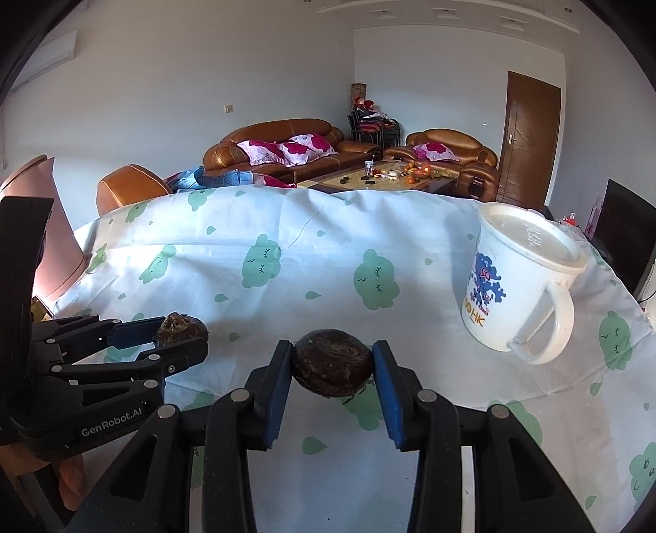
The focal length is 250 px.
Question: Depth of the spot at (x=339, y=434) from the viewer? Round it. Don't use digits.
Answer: Thirteen centimetres.

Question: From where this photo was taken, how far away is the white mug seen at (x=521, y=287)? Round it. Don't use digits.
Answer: Thirteen centimetres.

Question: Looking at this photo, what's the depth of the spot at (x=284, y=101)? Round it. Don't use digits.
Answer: Two hundred sixty-six centimetres.

